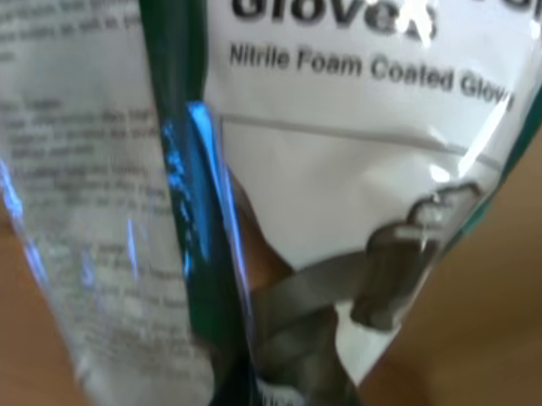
- the surface at (521, 323) distance to camera (centimetres): 60.0
- depth of the surface at (487, 342) (centimetres): 64.1
- the surface at (66, 381) depth (centimetres): 36.5
- the surface at (457, 336) depth (from camera) (centimetres): 63.5
- farthest of the surface at (21, 360) and the surface at (533, 308): surface at (533, 308)
- the surface at (517, 285) z distance from camera (centimetres): 52.4
- range the surface at (517, 285) to the surface at (521, 323) (centimetres): 10.7
